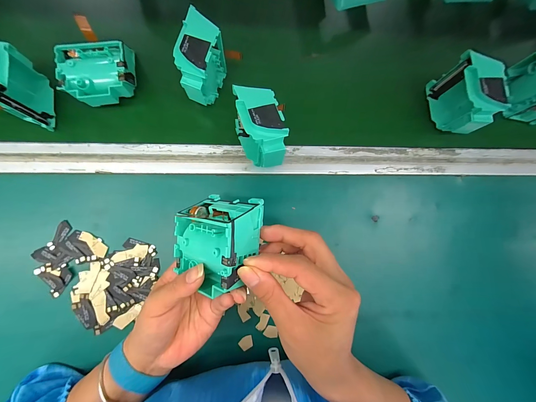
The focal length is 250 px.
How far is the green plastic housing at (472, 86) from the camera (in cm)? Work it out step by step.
Endpoints: (467, 49), (467, 133)
Physical span: about 10.5 cm
Span in pixels = 133 - 49 = 84 px
Distance from the camera = focal length * physical span / span in pixels = 250 * 10.5 / 84 = 31.2 cm
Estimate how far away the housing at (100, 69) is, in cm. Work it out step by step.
Endpoints: (55, 73), (135, 73)
Physical span: about 9.8 cm
Span in pixels = 135 - 55 = 80 px
Distance from the camera = focal length * physical span / span in pixels = 250 * 9.8 / 80 = 30.6 cm
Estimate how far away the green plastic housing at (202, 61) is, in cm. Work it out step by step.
Endpoints: (191, 4), (206, 105)
Physical span: about 12.4 cm
Span in pixels = sqrt((206 - 191)^2 + (105 - 4)^2) = 102 px
Distance from the camera = focal length * physical span / span in pixels = 250 * 12.4 / 102 = 30.4 cm
